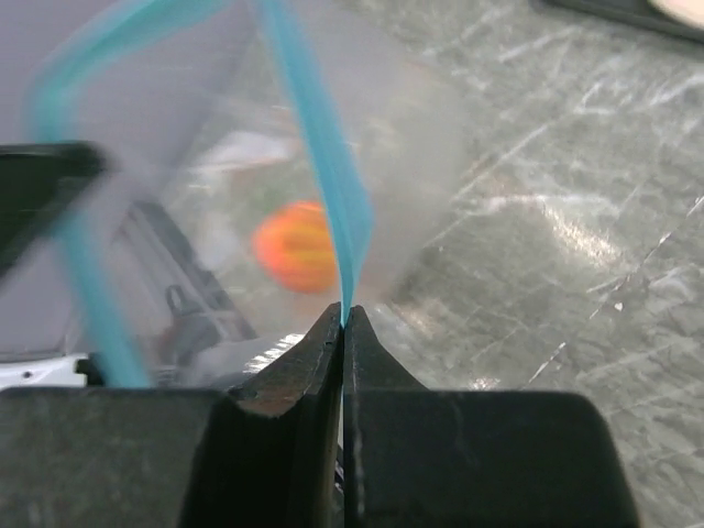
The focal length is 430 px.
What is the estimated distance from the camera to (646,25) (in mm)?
315

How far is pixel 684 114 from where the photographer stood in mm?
302

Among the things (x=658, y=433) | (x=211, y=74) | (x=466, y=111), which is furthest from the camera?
(x=211, y=74)

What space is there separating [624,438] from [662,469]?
0.087 feet

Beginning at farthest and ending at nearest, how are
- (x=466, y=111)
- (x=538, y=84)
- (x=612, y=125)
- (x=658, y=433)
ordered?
1. (x=466, y=111)
2. (x=538, y=84)
3. (x=612, y=125)
4. (x=658, y=433)

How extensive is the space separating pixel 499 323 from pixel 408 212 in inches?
5.12

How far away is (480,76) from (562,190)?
0.13 m

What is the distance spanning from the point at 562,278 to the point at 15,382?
17.39 inches

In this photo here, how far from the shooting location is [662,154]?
0.31 meters

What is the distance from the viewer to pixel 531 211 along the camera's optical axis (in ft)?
1.14

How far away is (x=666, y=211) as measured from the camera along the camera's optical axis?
0.30 metres

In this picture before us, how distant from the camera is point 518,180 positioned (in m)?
0.36

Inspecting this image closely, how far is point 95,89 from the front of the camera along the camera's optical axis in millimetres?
519

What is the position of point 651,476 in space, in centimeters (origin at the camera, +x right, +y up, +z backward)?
(19.4, -14.4, -28.5)

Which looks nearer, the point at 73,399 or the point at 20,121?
the point at 73,399

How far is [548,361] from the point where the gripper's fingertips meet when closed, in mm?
238

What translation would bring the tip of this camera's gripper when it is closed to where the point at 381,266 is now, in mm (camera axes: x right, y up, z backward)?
(25, 14, -262)

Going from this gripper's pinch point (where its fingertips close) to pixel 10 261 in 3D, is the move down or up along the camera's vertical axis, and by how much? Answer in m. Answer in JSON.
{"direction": "up", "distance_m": 0.019}

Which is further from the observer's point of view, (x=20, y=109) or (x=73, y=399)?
(x=20, y=109)

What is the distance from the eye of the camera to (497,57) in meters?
0.38

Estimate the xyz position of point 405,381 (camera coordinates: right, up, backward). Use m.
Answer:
(0.009, -0.023, -0.084)

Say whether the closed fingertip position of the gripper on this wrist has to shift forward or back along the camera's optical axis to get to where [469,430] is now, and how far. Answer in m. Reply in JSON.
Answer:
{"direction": "back", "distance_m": 0.117}

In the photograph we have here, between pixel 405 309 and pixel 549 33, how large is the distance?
265 mm

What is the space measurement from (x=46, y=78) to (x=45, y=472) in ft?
1.90

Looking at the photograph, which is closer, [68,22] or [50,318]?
[68,22]

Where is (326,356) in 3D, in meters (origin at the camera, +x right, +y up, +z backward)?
(-0.008, -0.021, -0.096)

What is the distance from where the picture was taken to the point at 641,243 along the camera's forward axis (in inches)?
12.02
